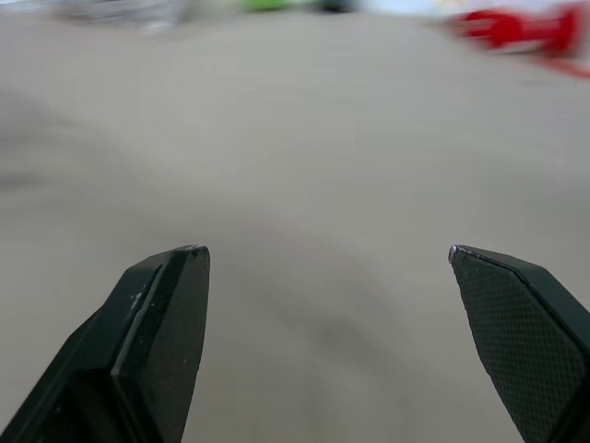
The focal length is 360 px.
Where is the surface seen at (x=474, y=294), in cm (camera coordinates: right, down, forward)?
(4.4, 1.8, 9.0)

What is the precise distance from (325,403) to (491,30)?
0.496m

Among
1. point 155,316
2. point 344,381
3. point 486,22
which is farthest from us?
point 486,22

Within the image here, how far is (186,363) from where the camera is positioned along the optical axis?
0.243 feet

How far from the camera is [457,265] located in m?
0.099

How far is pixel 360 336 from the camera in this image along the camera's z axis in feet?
0.407

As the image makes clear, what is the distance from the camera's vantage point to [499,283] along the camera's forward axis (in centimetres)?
7.8

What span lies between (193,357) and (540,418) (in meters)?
0.069

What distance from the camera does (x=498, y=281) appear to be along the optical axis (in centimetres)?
7.8

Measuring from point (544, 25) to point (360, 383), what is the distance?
1.579 feet

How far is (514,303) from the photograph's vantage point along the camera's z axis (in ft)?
0.237

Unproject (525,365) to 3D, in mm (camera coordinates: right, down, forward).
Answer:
(44, 27, 69)

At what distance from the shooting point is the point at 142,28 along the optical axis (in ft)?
1.632

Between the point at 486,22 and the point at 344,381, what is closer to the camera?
the point at 344,381

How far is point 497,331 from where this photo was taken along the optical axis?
78 millimetres

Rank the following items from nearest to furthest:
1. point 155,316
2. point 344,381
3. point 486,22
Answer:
point 155,316 < point 344,381 < point 486,22

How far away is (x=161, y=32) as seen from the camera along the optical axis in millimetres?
483

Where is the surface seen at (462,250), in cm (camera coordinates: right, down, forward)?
(4.4, 0.7, 9.6)

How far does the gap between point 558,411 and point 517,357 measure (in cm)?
1.2

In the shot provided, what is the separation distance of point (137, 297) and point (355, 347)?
0.079m

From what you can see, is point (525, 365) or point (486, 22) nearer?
point (525, 365)

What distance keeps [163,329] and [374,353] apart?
7.7cm
